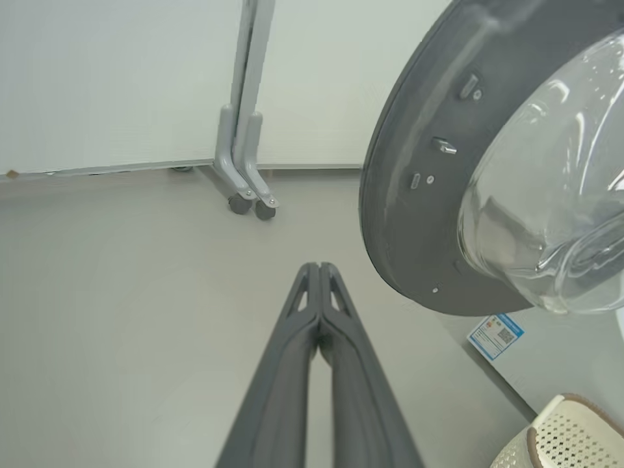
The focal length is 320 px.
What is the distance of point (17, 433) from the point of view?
1.429 feet

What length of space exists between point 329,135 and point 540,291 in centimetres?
90.1

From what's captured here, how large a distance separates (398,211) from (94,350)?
570mm

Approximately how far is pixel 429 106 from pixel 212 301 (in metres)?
0.596

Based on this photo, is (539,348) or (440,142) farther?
(539,348)

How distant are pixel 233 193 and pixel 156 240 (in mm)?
315

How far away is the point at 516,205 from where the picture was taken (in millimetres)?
281

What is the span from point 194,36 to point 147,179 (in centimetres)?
45.1

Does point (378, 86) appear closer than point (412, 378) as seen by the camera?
No

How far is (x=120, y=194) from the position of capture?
2.978ft

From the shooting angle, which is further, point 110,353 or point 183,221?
point 183,221

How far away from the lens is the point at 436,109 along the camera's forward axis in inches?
9.77

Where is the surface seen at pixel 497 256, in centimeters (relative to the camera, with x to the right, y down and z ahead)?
(18.4, 2.2, 31.0)

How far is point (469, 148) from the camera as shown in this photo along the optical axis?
28.0 centimetres

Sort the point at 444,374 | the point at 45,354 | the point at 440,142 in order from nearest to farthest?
the point at 440,142, the point at 45,354, the point at 444,374

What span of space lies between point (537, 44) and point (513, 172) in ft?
0.338

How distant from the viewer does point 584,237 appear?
0.868 ft

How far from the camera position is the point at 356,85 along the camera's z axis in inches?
38.99

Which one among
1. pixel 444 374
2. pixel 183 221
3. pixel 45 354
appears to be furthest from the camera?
pixel 183 221

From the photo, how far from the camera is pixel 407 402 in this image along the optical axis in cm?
60.7

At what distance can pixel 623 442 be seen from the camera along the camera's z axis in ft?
1.632

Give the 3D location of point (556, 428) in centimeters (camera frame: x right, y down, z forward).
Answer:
(44.4, 35.3, 55.7)

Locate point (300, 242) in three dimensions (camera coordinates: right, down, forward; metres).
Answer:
(-0.033, 0.026, 0.920)
